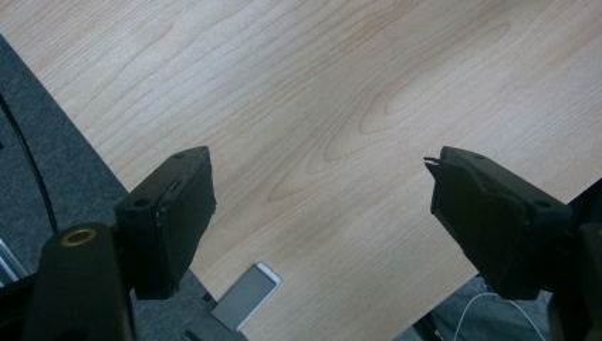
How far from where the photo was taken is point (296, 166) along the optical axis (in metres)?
0.209

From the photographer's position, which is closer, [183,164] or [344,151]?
[183,164]

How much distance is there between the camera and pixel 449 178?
0.095 meters

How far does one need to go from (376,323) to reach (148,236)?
0.195 metres

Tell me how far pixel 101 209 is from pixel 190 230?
95.3cm

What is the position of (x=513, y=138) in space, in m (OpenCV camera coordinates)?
(0.149, -0.023, 0.215)

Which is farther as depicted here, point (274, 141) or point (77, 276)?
point (274, 141)

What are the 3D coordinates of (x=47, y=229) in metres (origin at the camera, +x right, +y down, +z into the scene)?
(-0.726, 0.168, 0.875)

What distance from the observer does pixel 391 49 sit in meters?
0.208

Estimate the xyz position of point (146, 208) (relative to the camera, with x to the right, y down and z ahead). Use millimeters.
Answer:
(-35, 8, 69)

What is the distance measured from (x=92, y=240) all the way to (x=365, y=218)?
0.563 feet

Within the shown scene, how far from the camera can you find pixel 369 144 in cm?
21.0

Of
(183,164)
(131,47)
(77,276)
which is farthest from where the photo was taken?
(131,47)

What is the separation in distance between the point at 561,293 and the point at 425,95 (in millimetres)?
167

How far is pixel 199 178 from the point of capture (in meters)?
0.093

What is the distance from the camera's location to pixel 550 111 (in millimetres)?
215

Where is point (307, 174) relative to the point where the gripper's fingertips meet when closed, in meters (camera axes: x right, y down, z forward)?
(-0.006, 0.000, 0.098)

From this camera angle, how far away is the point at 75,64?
19.9cm

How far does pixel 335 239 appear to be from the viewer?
8.36 inches

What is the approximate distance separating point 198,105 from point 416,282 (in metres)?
0.193

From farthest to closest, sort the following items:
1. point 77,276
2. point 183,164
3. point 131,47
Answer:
1. point 131,47
2. point 183,164
3. point 77,276

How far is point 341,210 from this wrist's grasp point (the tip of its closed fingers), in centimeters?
10.5

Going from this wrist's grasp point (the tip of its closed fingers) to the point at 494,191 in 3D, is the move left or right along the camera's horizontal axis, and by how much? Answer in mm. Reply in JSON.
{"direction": "right", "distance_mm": 38}

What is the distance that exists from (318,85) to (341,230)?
0.100 m

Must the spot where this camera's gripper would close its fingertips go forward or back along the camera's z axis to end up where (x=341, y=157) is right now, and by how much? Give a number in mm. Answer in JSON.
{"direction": "forward", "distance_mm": 98}

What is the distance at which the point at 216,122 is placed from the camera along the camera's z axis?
0.205 m

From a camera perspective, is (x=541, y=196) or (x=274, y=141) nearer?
(x=541, y=196)
